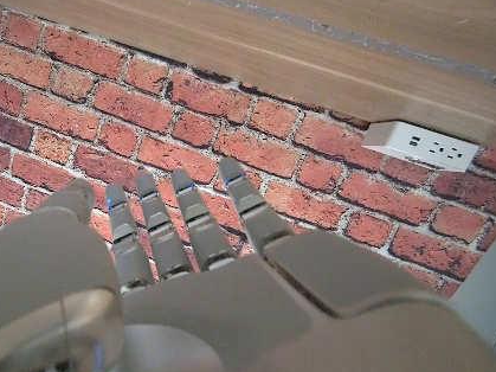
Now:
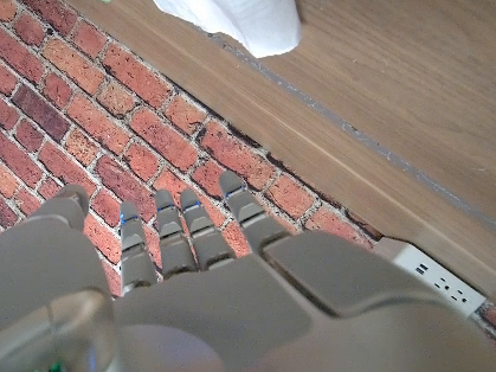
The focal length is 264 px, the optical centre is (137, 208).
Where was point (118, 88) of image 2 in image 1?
[70, 71]
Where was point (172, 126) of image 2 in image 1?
[137, 91]
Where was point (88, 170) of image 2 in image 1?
[68, 167]
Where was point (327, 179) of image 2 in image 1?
[305, 87]
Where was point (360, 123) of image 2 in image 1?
[330, 18]
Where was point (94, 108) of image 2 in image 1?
[52, 101]
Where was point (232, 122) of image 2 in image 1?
[197, 65]
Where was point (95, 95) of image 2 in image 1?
[48, 87]
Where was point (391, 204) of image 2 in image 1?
[374, 89]
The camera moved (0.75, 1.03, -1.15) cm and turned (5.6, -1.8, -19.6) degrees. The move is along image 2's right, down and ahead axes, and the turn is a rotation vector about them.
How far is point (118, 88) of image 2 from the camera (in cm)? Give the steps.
Same point in image 1: (70, 71)
Lens distortion: small, but non-square pixels can throw off triangulation
Depth ≈ 63.7 cm
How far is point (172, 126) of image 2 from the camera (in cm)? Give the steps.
Same point in image 1: (137, 91)
Lens distortion: small, but non-square pixels can throw off triangulation
Depth ≈ 61.6 cm
